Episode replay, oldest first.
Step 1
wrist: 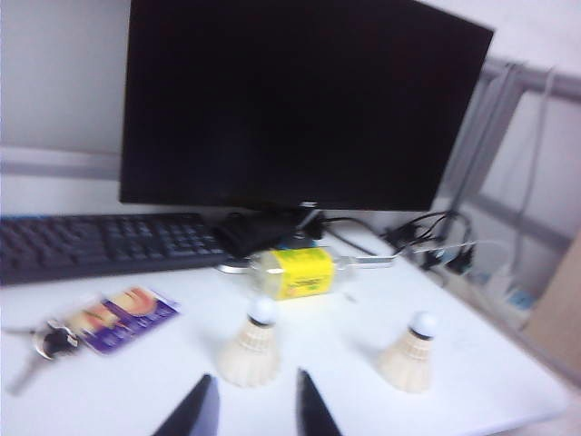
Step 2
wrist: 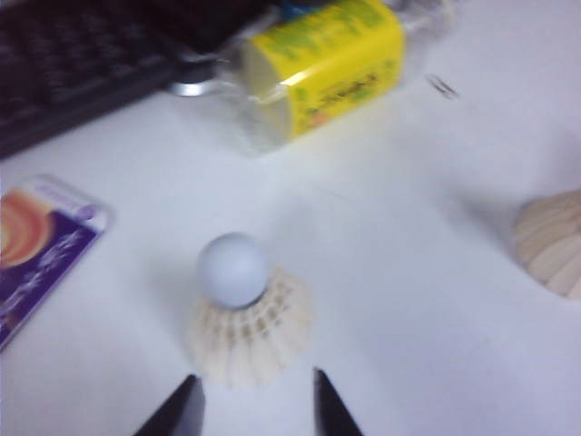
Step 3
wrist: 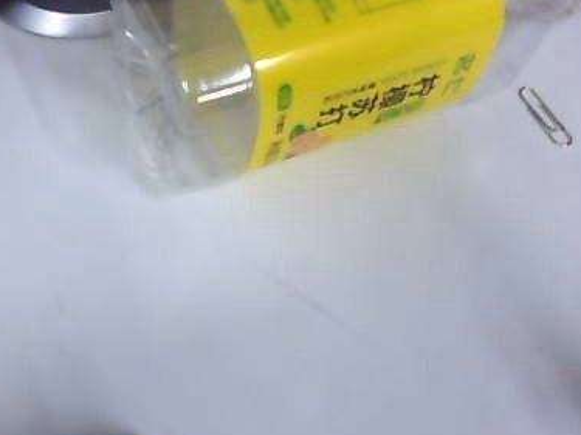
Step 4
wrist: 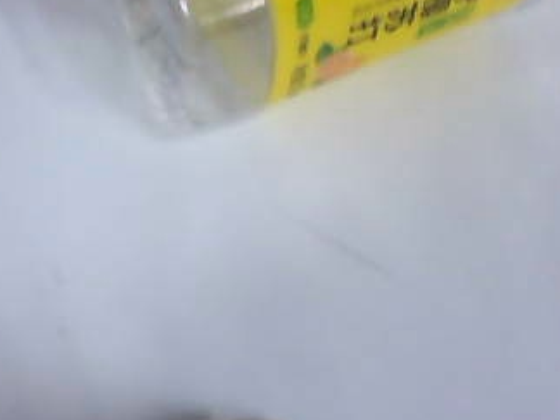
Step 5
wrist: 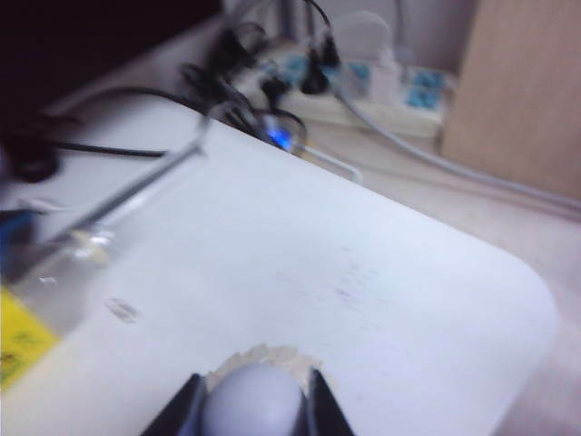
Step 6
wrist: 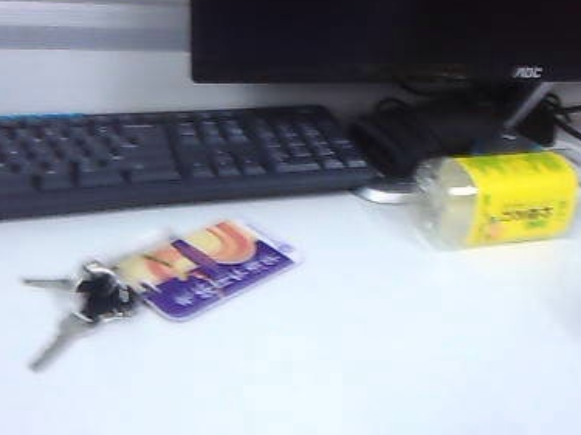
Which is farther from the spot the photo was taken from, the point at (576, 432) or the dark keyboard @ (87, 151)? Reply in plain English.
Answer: The dark keyboard @ (87, 151) lies farther out.
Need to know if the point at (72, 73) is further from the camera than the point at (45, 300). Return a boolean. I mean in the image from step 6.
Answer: True
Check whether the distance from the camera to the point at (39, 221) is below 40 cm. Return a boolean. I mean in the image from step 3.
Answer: True
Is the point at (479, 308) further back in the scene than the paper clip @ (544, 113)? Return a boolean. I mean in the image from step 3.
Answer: False
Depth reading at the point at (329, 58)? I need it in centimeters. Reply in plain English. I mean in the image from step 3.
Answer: I'd say 19.2 cm.
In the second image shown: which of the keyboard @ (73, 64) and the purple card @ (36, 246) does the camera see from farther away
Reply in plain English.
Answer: Farther: the keyboard
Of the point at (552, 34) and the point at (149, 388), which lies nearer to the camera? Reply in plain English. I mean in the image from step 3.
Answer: The point at (149, 388) is nearer.
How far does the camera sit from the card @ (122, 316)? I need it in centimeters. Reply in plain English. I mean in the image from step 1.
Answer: Close to 44.7 cm.
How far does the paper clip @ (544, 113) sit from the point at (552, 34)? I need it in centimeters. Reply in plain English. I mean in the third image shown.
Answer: I get 4.3 cm.
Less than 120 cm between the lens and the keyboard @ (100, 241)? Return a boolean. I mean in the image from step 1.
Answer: True
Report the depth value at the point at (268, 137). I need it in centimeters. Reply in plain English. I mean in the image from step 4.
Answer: That's 21.4 cm.
